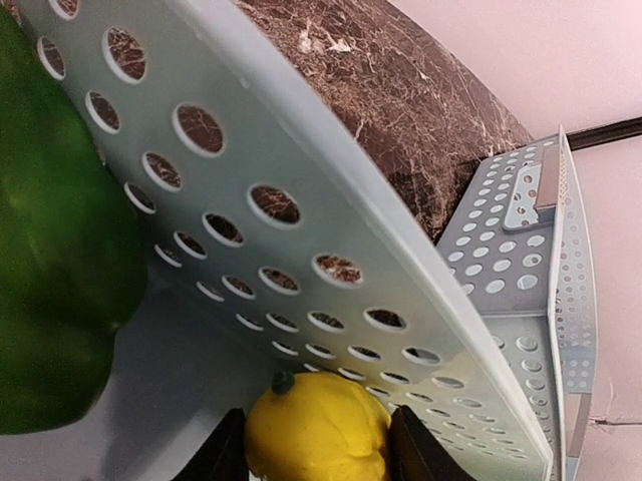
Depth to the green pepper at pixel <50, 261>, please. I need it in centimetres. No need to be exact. 4 centimetres
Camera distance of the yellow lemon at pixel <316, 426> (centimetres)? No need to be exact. 7 centimetres
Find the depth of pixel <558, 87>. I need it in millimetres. 385 millimetres
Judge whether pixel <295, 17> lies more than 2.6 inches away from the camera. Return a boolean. true
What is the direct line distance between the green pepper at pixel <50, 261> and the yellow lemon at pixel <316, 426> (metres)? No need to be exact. 0.07 metres
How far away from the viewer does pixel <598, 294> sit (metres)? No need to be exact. 0.52 metres
